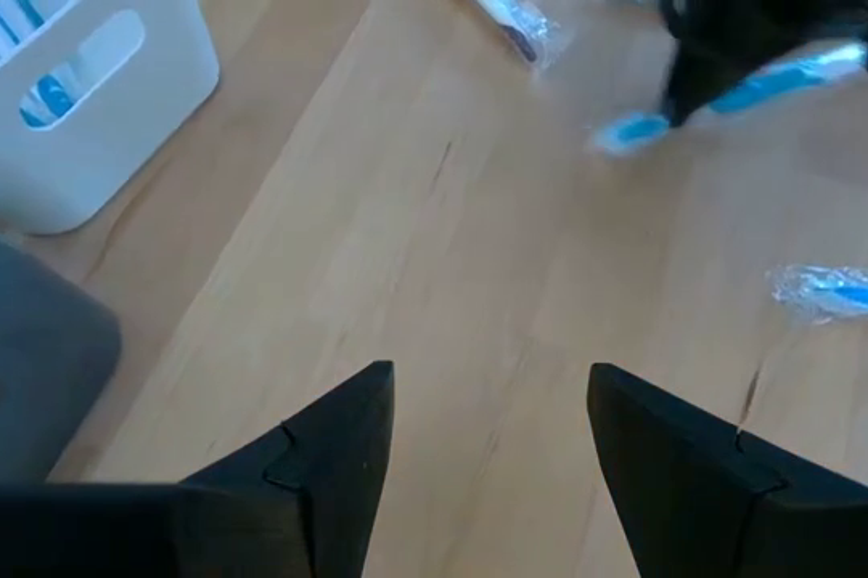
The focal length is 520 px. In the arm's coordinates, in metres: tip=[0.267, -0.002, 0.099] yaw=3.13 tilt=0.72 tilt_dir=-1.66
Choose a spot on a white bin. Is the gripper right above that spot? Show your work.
White bin: pixel (36, 175)
Where the gripper would land: (451, 437)
Error right in the image ≈ -0.161 m
Error up in the image ≈ 0.092 m
Image right, in the arm's axes = (cos(yaw), sin(yaw)) = (cos(3.13), sin(3.13)) = (-1.000, 0.012)
Image up, in the arm's axes = (-sin(yaw), cos(yaw)) = (-0.012, -1.000)
Move = error right × image right + error up × image up = -0.161 × (-1.000, 0.012) + 0.092 × (-0.012, -1.000) = (0.160, -0.094) m
New position = tip + move = (0.267, -0.002) + (0.160, -0.094) = (0.427, -0.096) m
Distance to move = √(0.160² + (-0.094)²) = 0.186 m
Lined up (within 0.02 m)? 0.186 ≥ 0.02, so no
